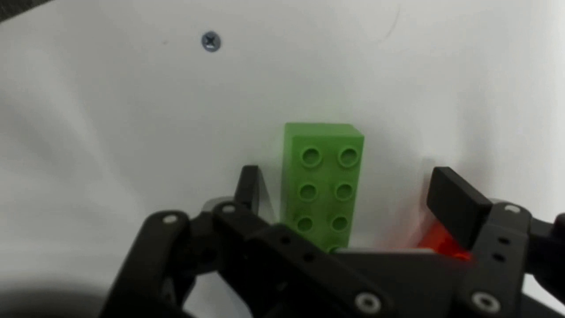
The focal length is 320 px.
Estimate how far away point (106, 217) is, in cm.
15.6
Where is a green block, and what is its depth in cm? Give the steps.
Location: (324, 185)
Edge pixels: (280, 184), (357, 189)
Span in pixels = sqrt((357 - 280)^2 + (189 - 184)^2) = 77 px
Real span: about 3.6 cm
Depth = focal length * real span / span in pixels = 320 * 3.6 / 77 = 15.0 cm
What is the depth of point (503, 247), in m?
0.09
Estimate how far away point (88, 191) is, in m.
0.15
